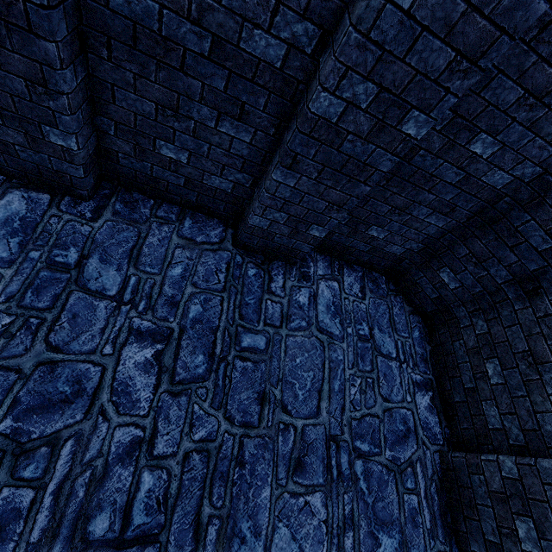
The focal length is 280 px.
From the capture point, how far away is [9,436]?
217cm

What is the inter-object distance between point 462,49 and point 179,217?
3.21 m

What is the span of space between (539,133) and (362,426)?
11.8 feet

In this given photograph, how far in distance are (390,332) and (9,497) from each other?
445 centimetres

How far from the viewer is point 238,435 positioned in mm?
2822

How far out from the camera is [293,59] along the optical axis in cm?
221

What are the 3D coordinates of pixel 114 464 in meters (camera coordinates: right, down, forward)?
(-1.37, 1.60, 2.34)

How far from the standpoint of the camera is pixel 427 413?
3.91 meters

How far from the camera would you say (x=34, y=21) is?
1.82 meters

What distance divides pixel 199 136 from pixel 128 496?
335cm

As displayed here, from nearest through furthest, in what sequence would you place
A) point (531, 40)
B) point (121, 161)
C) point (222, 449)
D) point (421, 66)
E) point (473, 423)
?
point (421, 66)
point (531, 40)
point (222, 449)
point (121, 161)
point (473, 423)

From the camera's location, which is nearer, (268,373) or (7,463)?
(7,463)

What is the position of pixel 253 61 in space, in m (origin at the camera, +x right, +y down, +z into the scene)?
(-0.19, -1.75, 2.25)

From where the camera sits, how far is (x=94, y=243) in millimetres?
3084

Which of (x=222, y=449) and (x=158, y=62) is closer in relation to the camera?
(x=158, y=62)

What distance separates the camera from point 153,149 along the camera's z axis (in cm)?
303

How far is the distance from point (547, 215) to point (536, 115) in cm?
123

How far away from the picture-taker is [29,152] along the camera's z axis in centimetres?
271

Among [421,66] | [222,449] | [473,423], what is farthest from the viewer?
[473,423]

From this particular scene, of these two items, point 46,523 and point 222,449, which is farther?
point 222,449

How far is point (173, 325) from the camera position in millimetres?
3041

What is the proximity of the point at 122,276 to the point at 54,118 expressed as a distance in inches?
60.4

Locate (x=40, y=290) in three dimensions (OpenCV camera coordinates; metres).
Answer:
(-2.29, 0.14, 2.68)
